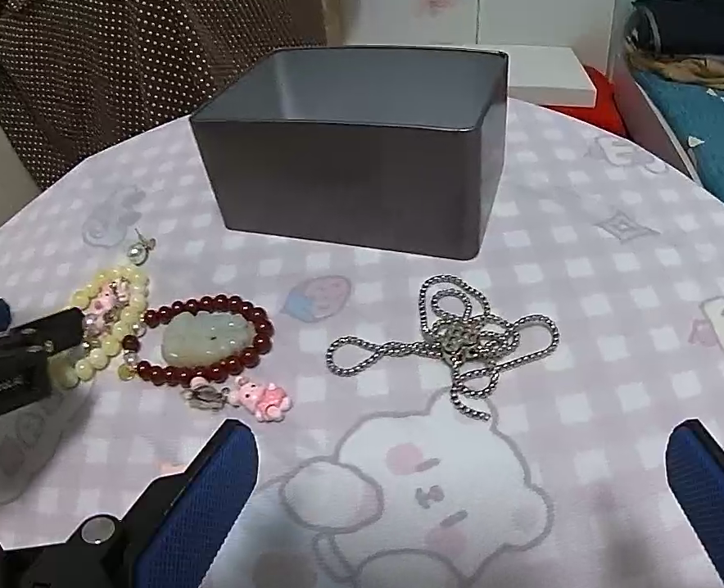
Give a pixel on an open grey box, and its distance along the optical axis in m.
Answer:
(356, 160), 0.210 m

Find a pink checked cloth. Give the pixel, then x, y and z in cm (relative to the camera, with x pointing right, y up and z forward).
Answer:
[626, 323], at (11.0, -1.3, 19.1)

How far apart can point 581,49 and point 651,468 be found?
1.369m

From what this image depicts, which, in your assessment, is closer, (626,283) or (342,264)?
(626,283)

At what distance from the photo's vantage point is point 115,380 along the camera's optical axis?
0.213 meters

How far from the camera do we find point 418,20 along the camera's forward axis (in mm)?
1224

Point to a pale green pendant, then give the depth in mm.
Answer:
(205,336), 215 mm

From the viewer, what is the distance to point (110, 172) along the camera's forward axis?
350mm

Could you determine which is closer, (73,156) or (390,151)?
(390,151)

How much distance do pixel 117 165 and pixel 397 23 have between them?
1.127 metres

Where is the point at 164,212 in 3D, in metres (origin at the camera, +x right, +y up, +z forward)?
(-0.126, 0.049, 0.299)

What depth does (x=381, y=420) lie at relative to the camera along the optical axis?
18.1 cm

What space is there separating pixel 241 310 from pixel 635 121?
112.4cm

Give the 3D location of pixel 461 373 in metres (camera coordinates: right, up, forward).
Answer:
(0.038, -0.031, 0.190)

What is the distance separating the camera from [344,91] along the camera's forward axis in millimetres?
223

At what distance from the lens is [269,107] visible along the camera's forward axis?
22.1 cm

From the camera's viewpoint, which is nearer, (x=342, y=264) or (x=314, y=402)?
(x=314, y=402)

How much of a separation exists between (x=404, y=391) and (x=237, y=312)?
0.282 feet

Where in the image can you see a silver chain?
(463, 344)

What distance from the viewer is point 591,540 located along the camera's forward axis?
0.135 metres

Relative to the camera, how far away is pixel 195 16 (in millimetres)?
605
